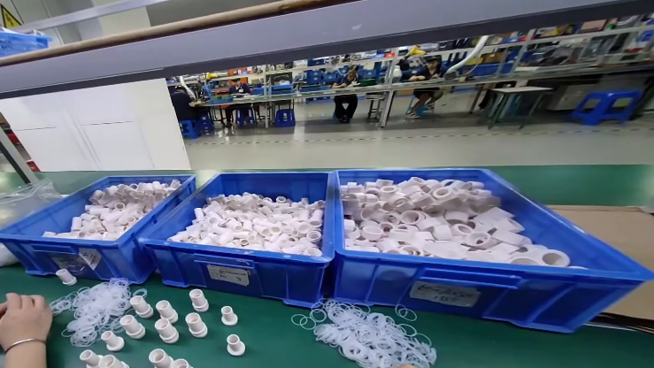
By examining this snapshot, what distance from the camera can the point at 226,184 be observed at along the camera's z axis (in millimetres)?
865

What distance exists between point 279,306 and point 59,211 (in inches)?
27.35

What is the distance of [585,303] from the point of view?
517mm

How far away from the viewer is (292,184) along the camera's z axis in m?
0.88

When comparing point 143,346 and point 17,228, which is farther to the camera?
point 17,228

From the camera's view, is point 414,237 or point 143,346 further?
point 414,237

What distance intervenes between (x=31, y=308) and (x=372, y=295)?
628 mm

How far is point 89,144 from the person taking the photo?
6.630 ft

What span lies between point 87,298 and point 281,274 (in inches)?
16.73

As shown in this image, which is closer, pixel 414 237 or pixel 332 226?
pixel 332 226

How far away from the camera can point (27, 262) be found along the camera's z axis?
1.489 feet

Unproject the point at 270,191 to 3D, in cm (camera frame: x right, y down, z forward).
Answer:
(-17.1, 3.0, 88.6)

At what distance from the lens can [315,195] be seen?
0.87 meters

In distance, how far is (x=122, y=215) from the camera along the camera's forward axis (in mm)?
650

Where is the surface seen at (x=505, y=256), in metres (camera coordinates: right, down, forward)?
(0.283, 0.169, 0.588)

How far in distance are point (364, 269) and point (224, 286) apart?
26.9 cm

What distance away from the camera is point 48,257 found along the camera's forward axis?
0.45m

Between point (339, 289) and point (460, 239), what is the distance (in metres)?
0.29

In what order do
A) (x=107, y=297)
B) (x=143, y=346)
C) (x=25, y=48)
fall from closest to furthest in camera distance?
1. (x=143, y=346)
2. (x=107, y=297)
3. (x=25, y=48)

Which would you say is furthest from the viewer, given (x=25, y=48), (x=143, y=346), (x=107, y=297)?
(x=25, y=48)

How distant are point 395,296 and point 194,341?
372mm

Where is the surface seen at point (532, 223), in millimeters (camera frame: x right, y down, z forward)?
(355, 108, 674)

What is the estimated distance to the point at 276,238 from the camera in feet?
1.88
